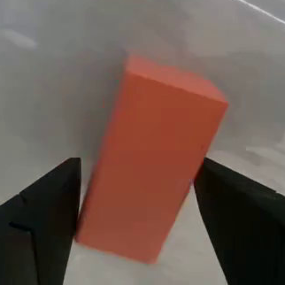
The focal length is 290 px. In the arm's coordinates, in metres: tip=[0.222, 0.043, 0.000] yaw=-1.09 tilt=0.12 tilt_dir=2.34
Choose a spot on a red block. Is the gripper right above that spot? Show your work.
Red block: pixel (152, 156)
Going straight down, the gripper lands at: (145, 173)
Gap right in the picture ≈ 0.002 m
Gap up in the picture ≈ 0.019 m
Picture right, in the arm's axes = (cos(yaw), sin(yaw)) = (cos(-1.09), sin(-1.09)) = (0.462, -0.887)
Picture up, in the arm's axes = (-sin(yaw), cos(yaw)) = (0.887, 0.462)
Move = gap right × picture right + gap up × picture up = 0.002 × (0.462, -0.887) + 0.019 × (0.887, 0.462) = (0.018, 0.007) m
Goal = tip + move = (0.222, 0.043) + (0.018, 0.007) = (0.240, 0.050) m
Distance to move = √(0.018² + 0.007²) = 0.019 m
Lined up (within 0.02 m)? 0.019 < 0.02, so yes
